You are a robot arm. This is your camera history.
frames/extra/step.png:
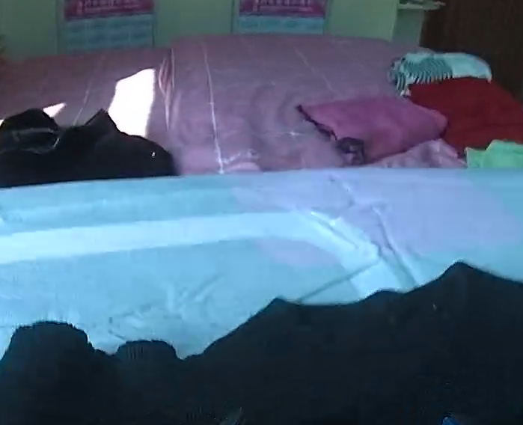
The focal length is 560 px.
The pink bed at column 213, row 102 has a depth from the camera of 115 centimeters.
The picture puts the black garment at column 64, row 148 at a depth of 76 centimeters.
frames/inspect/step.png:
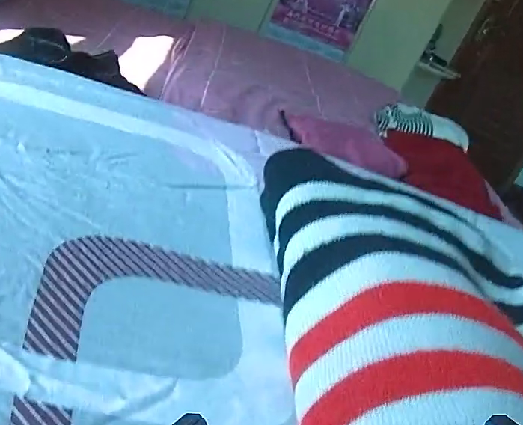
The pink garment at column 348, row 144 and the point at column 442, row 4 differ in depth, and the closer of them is the pink garment at column 348, row 144.
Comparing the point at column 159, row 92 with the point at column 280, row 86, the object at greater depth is the point at column 280, row 86.
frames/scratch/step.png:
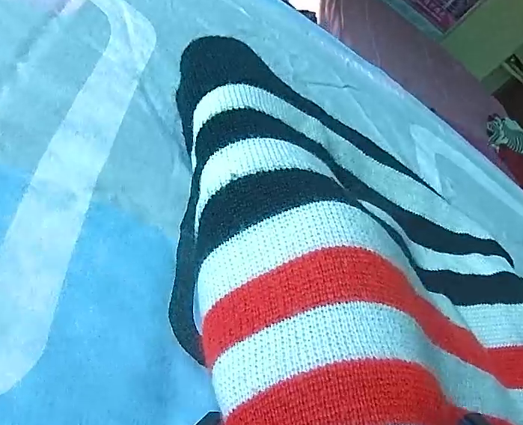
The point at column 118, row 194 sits 21 centimeters from the camera.
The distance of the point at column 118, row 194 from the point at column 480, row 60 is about 298 centimeters.
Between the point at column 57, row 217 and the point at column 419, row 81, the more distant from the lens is the point at column 419, row 81.
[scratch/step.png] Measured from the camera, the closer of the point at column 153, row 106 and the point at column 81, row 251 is the point at column 81, row 251.
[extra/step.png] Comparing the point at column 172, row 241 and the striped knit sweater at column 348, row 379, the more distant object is the point at column 172, row 241.
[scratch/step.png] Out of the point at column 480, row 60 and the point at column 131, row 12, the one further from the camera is the point at column 480, row 60.
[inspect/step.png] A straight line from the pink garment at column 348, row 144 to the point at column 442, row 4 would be 161 centimeters long.
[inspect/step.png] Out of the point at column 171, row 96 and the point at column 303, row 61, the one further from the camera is the point at column 303, row 61.
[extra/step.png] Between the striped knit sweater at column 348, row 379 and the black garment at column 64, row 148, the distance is 66 centimeters.
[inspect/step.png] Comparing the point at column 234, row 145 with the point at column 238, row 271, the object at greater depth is the point at column 234, row 145.
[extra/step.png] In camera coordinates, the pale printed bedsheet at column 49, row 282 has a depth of 25 centimeters.
